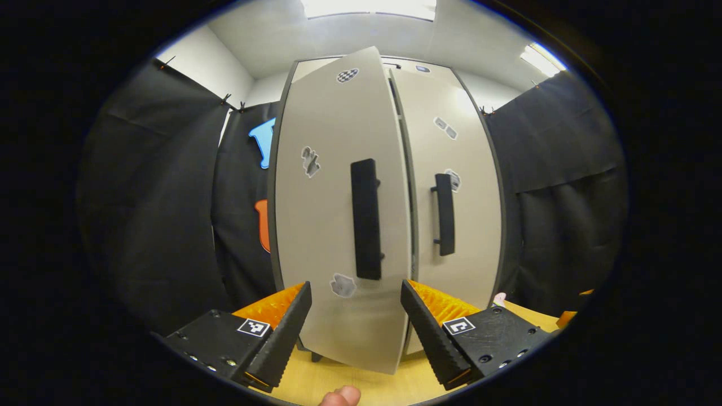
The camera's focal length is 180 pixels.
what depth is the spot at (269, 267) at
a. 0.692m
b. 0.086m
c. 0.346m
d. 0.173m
a.
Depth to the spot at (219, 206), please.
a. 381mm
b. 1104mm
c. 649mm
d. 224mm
c.
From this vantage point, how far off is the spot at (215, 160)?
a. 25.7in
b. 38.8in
a.
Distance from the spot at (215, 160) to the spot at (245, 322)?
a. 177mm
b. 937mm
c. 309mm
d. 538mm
b.
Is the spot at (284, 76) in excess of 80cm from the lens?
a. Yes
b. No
a.
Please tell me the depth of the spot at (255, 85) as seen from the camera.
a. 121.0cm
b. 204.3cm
a.
